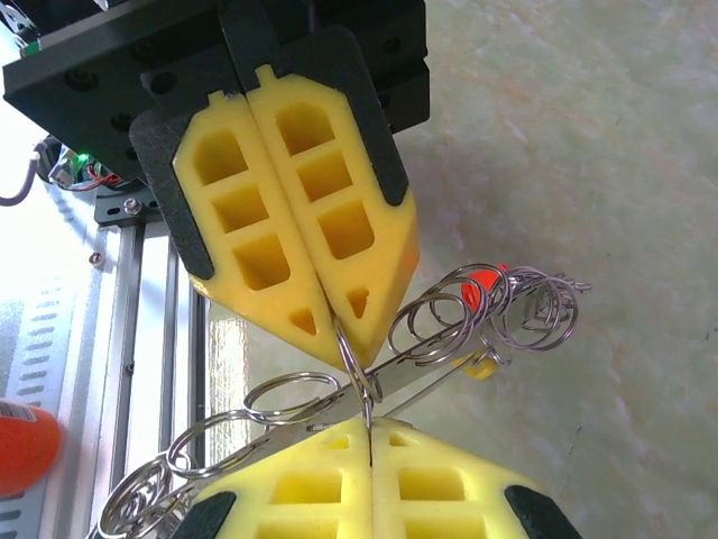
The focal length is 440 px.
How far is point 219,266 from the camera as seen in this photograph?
0.302 feet

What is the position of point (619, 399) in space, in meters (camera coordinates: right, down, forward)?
(0.161, 0.080, 0.270)

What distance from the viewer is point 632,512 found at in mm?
242

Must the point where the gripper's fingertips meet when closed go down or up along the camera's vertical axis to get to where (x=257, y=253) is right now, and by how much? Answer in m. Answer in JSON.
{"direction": "up", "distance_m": 0.040}

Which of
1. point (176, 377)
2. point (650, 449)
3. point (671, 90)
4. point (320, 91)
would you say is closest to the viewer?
point (320, 91)

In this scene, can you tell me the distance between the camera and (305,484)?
0.238 feet

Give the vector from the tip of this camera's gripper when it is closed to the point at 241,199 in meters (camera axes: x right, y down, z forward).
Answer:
(-0.028, -0.052, 0.001)

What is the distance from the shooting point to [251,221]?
0.326 ft

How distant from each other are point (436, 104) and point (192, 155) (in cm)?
34.7

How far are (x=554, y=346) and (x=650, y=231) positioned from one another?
12.5 centimetres

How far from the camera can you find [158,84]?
0.099 m

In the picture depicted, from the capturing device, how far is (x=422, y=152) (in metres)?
0.373

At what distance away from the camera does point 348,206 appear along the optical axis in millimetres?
92

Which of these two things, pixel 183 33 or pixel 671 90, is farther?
pixel 671 90

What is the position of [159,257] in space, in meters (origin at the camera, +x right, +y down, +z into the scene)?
(-0.159, -0.010, 0.342)

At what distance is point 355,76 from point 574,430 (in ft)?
0.842

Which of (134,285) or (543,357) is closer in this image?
(543,357)

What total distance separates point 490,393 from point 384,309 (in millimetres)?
212

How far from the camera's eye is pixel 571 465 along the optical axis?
0.255 metres

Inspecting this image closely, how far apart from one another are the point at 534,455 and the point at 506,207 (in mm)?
180

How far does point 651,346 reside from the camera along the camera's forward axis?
0.931 feet

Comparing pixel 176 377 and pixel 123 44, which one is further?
pixel 176 377

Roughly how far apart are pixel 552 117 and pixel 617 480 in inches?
11.34

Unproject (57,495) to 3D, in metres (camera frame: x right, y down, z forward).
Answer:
(-0.188, 0.139, 0.267)

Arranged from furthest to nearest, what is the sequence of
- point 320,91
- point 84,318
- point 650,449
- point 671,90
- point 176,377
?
point 671,90
point 84,318
point 176,377
point 650,449
point 320,91

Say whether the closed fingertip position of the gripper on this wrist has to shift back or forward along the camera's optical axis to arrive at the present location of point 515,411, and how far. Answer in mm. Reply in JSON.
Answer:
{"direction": "forward", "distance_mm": 178}

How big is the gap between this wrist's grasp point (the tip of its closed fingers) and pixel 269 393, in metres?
0.208
